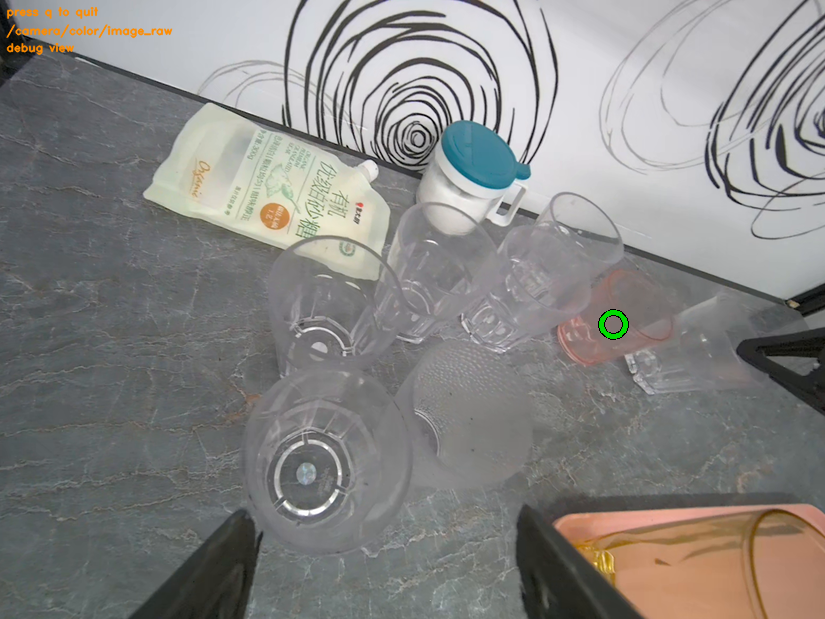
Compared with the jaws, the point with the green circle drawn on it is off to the right.
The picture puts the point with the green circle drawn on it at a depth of 32.8 cm.
